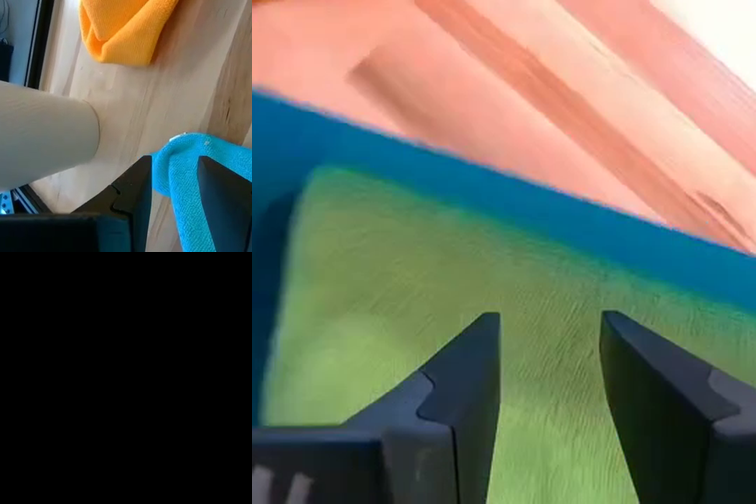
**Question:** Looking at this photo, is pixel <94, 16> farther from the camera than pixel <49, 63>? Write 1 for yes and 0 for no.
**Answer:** 0

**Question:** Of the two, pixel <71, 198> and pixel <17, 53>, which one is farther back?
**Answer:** pixel <17, 53>

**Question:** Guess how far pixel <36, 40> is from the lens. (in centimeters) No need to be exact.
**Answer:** roughly 41 centimetres

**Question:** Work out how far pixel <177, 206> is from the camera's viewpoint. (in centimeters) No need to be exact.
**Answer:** roughly 18 centimetres

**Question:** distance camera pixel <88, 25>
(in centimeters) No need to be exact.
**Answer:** roughly 28 centimetres

